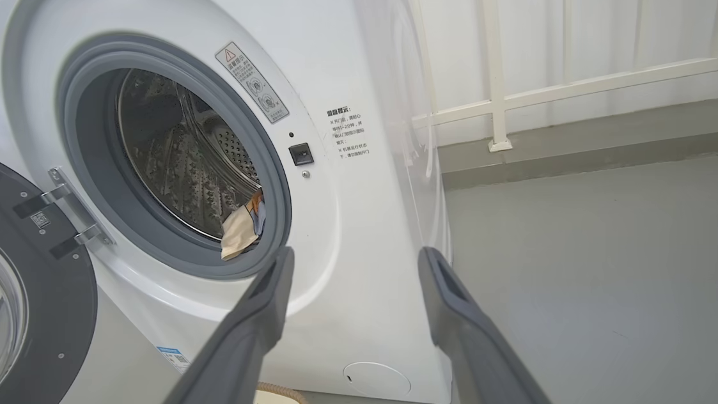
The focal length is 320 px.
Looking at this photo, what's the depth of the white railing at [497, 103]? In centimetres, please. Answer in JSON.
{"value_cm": 94.2}

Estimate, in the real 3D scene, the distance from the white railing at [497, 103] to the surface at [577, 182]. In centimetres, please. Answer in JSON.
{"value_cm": 31.1}

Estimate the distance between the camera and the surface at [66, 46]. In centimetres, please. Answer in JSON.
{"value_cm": 31.2}

